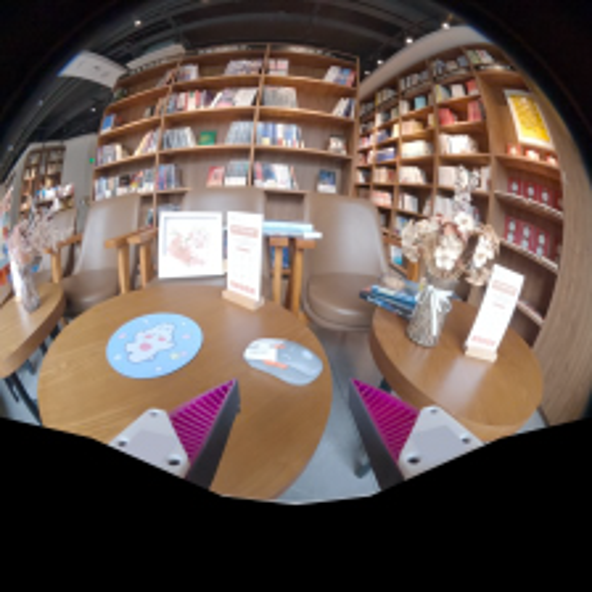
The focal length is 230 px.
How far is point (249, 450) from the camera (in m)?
0.219
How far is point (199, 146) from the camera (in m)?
1.498
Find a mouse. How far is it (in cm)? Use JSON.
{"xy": [292, 363], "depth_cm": 33.3}
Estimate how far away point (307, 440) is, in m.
0.243
